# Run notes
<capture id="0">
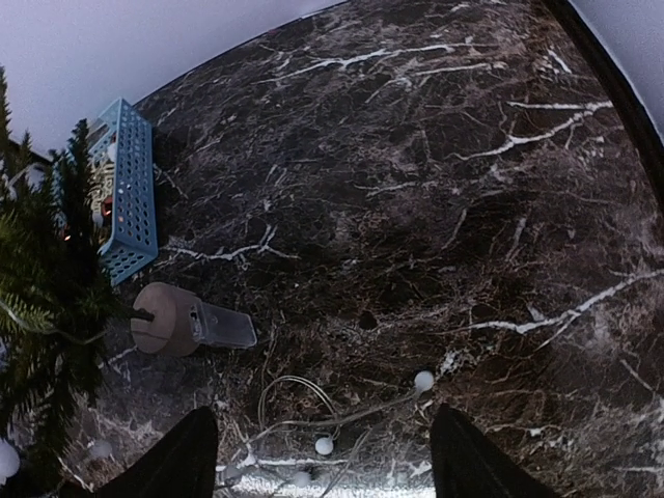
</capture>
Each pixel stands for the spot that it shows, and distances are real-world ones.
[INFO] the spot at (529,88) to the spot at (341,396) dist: 35.3 cm.
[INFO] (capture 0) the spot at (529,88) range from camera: 29.9 cm.
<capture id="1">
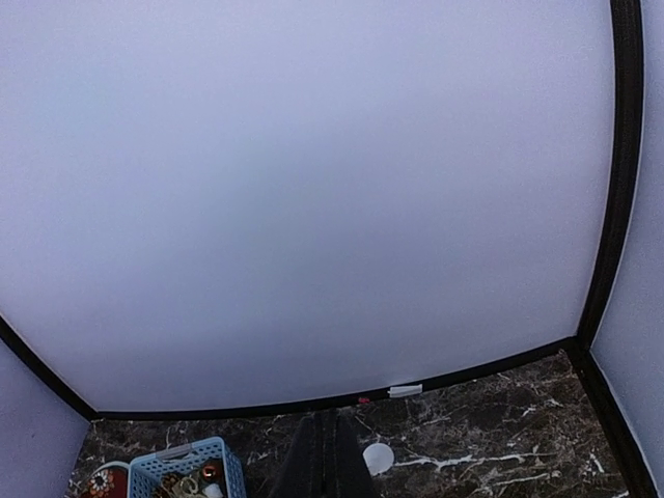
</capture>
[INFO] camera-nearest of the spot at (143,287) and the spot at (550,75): The spot at (550,75).
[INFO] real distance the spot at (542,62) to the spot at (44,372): 112.4 cm.
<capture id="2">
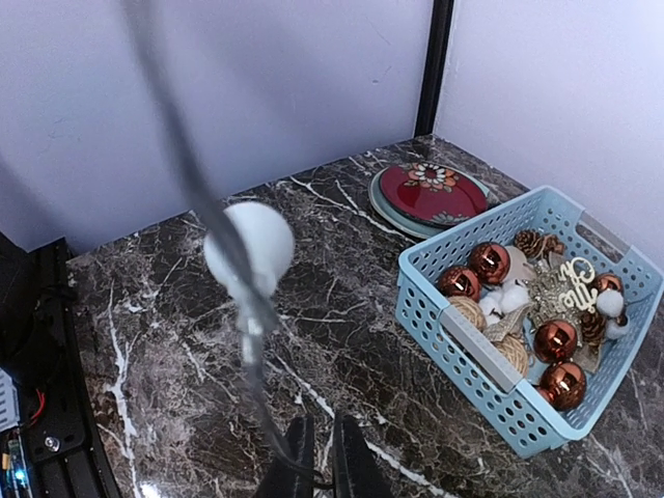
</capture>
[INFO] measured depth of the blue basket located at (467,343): 24.0 cm.
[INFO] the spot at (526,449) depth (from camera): 22.4 cm.
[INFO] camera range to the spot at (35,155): 33.5 cm.
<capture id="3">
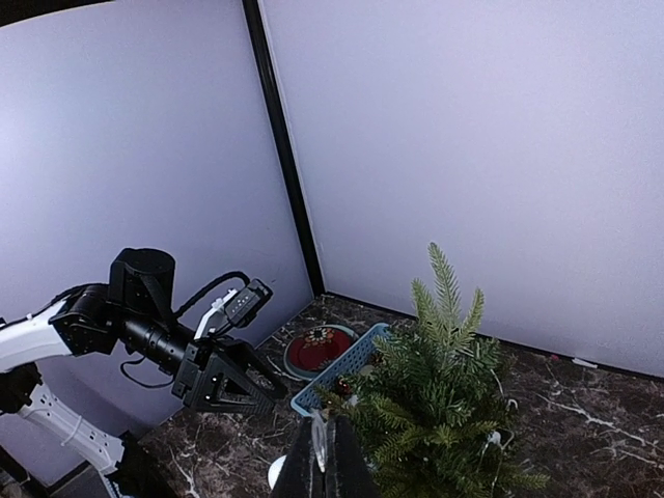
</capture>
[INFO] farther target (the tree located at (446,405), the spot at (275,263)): The spot at (275,263).
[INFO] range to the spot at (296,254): 108.7 cm.
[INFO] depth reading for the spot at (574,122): 48.9 cm.
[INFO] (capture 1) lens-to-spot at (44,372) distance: 65.3 cm.
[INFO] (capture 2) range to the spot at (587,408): 20.6 cm.
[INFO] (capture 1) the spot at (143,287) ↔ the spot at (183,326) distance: 9.4 cm.
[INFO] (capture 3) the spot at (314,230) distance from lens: 106.9 cm.
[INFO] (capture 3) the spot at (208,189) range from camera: 82.1 cm.
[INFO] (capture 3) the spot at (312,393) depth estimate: 68.9 cm.
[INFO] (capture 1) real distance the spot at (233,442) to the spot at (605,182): 77.3 cm.
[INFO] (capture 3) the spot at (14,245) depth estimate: 49.5 cm.
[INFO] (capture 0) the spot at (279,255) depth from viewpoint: 35.7 cm.
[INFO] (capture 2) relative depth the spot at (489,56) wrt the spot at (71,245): 11.5 cm.
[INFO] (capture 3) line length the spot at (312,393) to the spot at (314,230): 51.8 cm.
